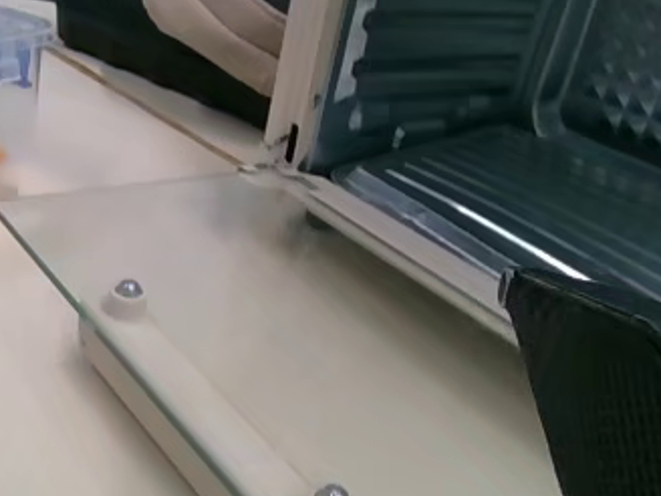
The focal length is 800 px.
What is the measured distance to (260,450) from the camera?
0.228 metres

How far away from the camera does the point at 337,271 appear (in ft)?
1.203

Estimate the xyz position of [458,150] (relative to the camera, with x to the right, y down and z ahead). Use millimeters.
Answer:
(67, -53, 445)

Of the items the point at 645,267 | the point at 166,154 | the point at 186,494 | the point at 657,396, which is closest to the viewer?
the point at 657,396

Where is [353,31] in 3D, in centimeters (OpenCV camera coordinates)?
(1.0, -9.9, 36.6)

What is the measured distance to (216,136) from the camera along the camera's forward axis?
51.6 cm

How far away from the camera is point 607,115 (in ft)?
1.593

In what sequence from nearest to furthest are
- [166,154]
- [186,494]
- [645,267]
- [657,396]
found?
[657,396], [186,494], [645,267], [166,154]

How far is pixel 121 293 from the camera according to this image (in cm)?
26.5

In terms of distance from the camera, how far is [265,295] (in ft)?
1.095

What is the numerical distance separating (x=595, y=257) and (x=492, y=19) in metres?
0.153

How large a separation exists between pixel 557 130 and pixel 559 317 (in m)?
0.426

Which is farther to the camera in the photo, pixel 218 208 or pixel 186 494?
pixel 218 208

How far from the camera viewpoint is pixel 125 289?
0.873 feet

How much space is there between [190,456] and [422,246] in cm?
14.7

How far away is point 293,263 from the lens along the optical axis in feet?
1.193

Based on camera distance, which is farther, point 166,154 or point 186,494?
point 166,154

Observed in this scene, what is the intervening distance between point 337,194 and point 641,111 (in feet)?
0.668

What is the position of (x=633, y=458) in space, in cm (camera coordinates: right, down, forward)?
(2.8, 2.0, 8.0)

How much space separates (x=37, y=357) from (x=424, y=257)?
0.158 metres

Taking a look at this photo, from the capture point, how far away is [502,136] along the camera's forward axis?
1.572 ft

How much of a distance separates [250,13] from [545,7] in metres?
0.170

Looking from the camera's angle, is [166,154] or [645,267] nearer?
[645,267]
